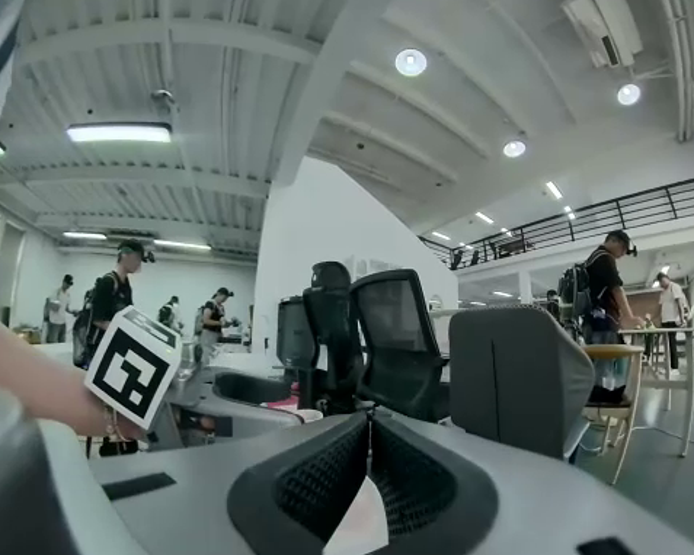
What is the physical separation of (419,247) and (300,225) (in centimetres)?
248.6

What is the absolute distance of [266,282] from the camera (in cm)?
225.7

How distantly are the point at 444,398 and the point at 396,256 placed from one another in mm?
3273

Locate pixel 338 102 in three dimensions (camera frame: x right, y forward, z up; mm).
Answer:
(-288, 4478, 4050)

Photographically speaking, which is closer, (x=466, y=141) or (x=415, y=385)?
(x=415, y=385)

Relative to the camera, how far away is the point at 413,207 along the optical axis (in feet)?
24.222

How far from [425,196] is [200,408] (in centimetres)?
825.3

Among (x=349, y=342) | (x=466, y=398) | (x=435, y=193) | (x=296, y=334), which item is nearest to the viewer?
(x=466, y=398)

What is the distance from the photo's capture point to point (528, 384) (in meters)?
0.385

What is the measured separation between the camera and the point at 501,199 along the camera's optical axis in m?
5.246

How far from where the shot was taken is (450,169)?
246.30 inches

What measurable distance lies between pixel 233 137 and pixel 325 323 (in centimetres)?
213.7

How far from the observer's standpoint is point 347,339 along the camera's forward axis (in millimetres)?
1283

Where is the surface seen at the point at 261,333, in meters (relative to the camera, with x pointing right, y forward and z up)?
(-0.870, 2.117, -0.546)

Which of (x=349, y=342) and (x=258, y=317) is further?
(x=258, y=317)

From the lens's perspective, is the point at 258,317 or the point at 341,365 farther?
the point at 258,317

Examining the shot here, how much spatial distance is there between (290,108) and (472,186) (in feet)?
20.291

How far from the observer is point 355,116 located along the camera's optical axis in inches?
191.09

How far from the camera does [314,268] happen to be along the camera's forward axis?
4.635 ft

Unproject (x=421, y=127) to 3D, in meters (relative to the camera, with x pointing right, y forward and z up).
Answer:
(1.814, 5.029, 3.975)

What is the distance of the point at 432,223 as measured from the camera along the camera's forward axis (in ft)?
23.062

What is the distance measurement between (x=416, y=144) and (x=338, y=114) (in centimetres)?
230.7

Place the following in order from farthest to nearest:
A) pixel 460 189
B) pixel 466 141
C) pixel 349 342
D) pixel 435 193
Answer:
pixel 435 193, pixel 460 189, pixel 466 141, pixel 349 342
